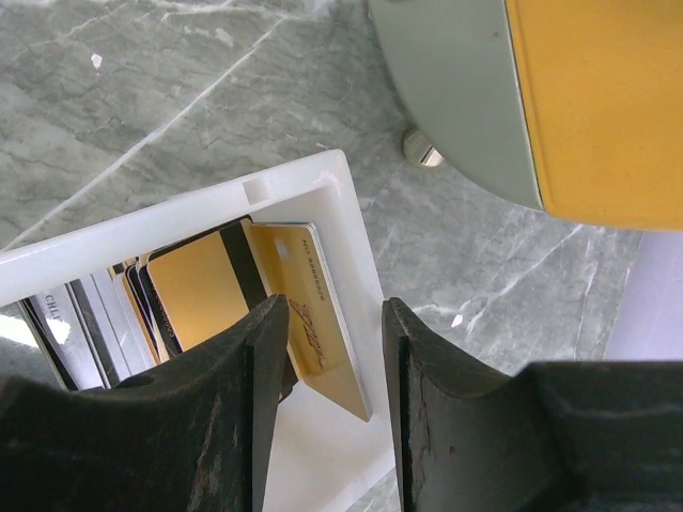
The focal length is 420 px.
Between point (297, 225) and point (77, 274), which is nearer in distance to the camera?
point (77, 274)

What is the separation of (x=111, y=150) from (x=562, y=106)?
0.173 meters

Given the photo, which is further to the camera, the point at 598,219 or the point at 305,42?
the point at 305,42

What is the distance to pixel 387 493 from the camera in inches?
10.41

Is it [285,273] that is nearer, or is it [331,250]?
[331,250]

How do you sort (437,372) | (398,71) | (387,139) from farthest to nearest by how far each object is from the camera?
(387,139), (398,71), (437,372)

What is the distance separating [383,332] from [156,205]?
71 mm

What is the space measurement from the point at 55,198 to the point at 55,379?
0.072 meters

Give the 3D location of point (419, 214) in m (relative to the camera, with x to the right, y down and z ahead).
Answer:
(0.048, -0.025, 0.256)

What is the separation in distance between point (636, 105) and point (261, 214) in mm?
138

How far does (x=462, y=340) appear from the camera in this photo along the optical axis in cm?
28.5

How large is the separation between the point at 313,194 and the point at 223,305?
6.8 cm

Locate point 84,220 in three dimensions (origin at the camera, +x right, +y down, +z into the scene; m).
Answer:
(-0.104, -0.014, 0.170)

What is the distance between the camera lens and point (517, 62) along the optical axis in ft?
0.487

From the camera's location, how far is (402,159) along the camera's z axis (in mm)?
246

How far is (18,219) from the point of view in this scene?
0.523ft

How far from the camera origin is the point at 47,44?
0.159 meters

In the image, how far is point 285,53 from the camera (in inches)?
8.05

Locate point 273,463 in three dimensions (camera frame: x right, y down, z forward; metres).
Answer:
(-0.030, 0.090, 0.183)

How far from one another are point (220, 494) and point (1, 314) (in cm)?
13.7

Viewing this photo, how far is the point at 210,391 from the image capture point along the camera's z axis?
7.1cm

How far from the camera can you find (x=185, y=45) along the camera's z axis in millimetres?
182

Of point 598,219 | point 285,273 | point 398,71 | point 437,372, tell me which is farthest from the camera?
point 398,71
